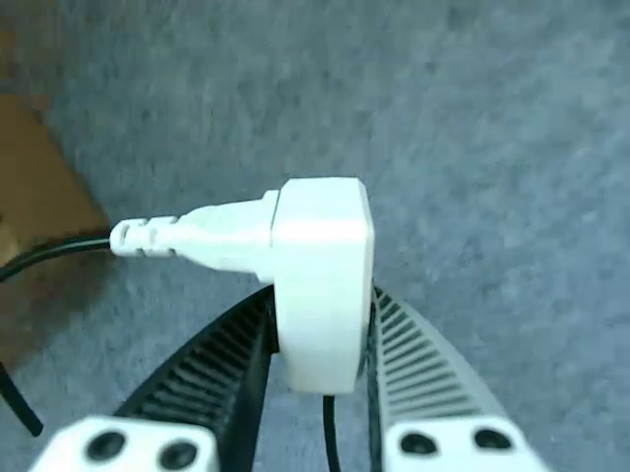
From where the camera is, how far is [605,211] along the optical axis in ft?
0.56

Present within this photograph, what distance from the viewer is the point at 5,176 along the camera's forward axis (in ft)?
0.69

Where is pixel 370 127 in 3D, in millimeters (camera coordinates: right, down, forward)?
(23, -49, 193)

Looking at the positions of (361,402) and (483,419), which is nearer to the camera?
(483,419)

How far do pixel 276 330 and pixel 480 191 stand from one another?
11.1cm

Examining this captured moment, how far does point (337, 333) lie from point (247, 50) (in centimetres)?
15.0

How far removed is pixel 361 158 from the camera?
19.7cm

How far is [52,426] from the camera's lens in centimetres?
28.5

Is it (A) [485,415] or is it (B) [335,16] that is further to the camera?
(B) [335,16]

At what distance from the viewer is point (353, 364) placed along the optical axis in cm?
11.7

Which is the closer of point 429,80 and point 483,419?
point 483,419

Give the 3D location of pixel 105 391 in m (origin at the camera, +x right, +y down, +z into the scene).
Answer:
(-0.127, 0.092, 0.268)

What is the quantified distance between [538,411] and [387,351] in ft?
0.42

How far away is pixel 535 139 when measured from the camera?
173 mm

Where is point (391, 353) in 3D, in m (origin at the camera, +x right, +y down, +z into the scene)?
(0.016, 0.025, 0.099)

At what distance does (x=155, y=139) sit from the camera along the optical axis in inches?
9.15

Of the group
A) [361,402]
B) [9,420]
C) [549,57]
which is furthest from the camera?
[9,420]

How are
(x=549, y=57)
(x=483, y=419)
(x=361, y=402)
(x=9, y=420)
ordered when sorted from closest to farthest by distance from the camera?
(x=483, y=419) → (x=549, y=57) → (x=361, y=402) → (x=9, y=420)

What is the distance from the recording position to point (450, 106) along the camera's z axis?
181 millimetres

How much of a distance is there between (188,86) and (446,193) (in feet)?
0.44

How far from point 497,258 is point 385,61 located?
3.71 inches

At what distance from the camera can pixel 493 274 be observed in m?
0.19

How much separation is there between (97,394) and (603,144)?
0.957ft
